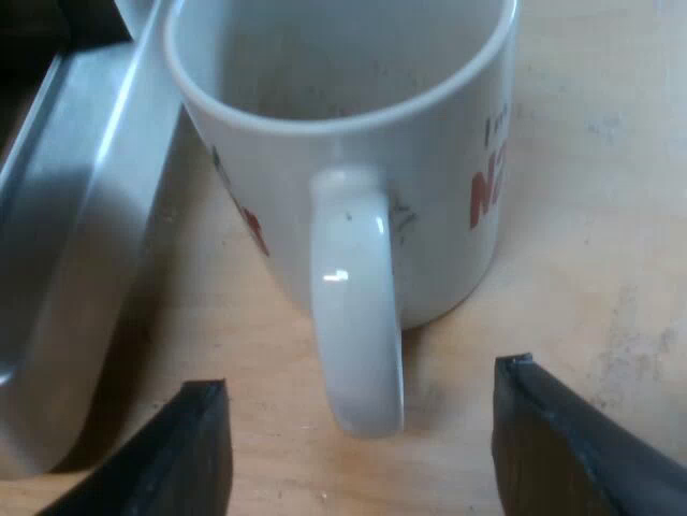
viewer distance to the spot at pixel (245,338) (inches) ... 8.5
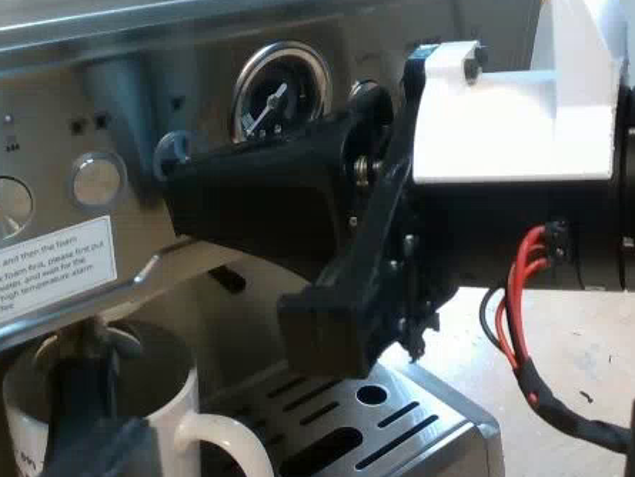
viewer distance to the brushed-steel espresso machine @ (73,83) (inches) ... 10.0
